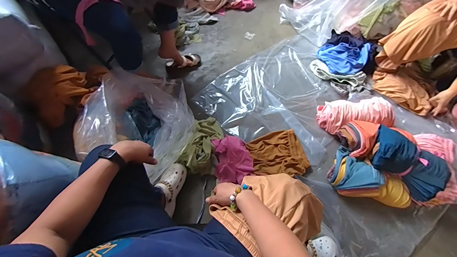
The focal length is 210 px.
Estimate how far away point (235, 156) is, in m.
0.991
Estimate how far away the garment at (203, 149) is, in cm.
106.6
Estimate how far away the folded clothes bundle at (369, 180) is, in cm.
98.7
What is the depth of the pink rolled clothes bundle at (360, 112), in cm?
113.6
